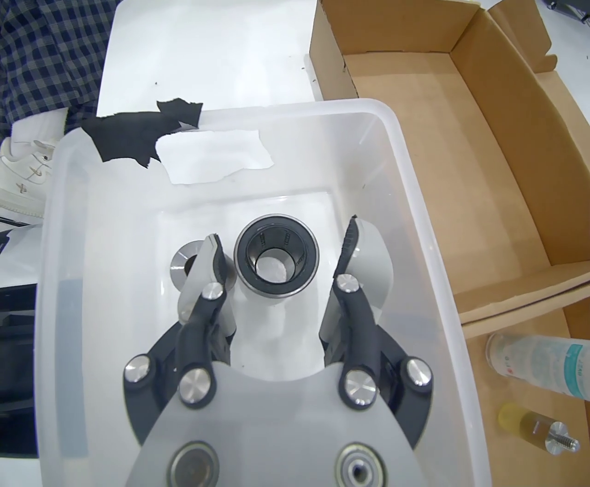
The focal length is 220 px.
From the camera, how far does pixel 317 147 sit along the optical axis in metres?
0.159

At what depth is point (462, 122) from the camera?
0.827ft

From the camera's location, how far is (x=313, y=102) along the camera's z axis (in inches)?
5.08

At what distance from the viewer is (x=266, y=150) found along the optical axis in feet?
0.503

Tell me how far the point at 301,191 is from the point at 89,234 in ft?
0.545

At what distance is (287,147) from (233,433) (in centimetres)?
15.1

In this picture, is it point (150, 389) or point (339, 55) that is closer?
point (150, 389)

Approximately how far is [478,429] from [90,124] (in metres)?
0.244

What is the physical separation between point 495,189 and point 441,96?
134 millimetres

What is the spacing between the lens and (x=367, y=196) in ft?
0.528

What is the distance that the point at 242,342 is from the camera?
18.4 centimetres

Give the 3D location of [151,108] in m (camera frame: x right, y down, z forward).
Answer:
(-0.151, -0.143, 0.241)

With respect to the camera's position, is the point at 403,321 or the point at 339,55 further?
the point at 339,55

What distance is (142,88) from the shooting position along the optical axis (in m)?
0.248

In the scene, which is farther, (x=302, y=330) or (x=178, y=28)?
(x=178, y=28)

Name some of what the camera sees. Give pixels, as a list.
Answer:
- clear plastic bin (415, 193)
- small steel bushing (184, 266)
- small white bottle (539, 357)

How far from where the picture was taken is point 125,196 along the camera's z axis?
17.3 centimetres

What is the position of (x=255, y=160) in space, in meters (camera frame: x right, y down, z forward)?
(-0.023, -0.055, 0.162)
